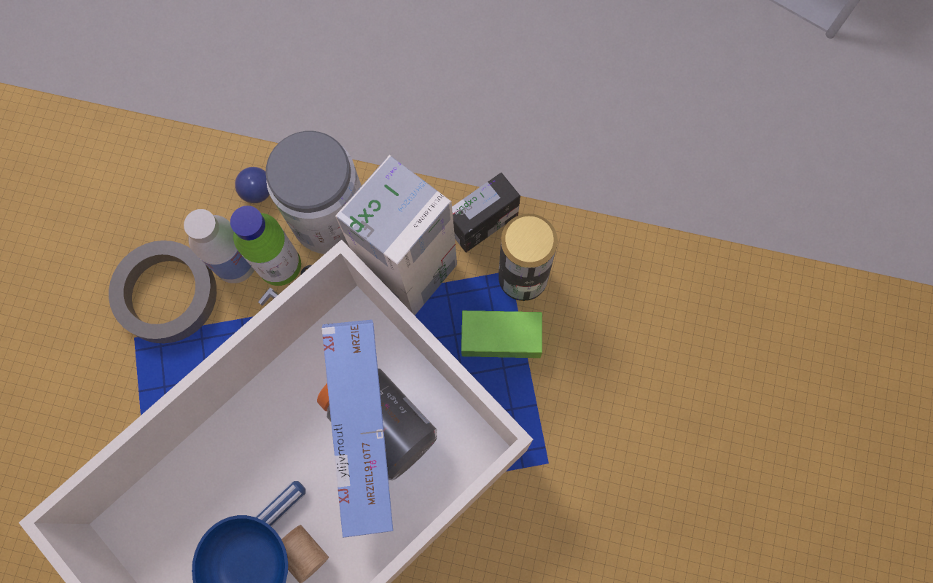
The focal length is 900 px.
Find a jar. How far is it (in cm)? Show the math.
Position in the image: (312, 186)
Endpoints: (276, 205), (358, 178)
Span in pixels = √((358 − 276)² + (205 − 178)²) = 86 px
True span ≈ 8.2 cm
Distance from the camera = focal length × true span ÷ span in pixels = 900 × 8.2 ÷ 86 = 85.8 cm
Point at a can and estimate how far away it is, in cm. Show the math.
Position in the image: (526, 256)
Endpoints: (500, 250), (552, 263)
Span in pixels = √((552 − 500)² + (263 − 250)²) = 54 px
True span ≈ 5.0 cm
Distance from the camera = focal length × true span ÷ span in pixels = 900 × 5.0 ÷ 54 = 83.3 cm
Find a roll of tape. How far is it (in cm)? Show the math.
Position in the image: (137, 267)
Endpoints: (125, 255), (197, 329)
Span in pixels = √((197 − 125)² + (329 − 255)²) = 103 px
True span ≈ 11.3 cm
Distance from the camera = focal length × true span ÷ span in pixels = 900 × 11.3 ÷ 103 = 98.7 cm
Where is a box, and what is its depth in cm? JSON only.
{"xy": [485, 211], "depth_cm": 92.3}
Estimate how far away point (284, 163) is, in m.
0.856
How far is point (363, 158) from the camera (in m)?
1.924
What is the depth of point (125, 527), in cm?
90.4
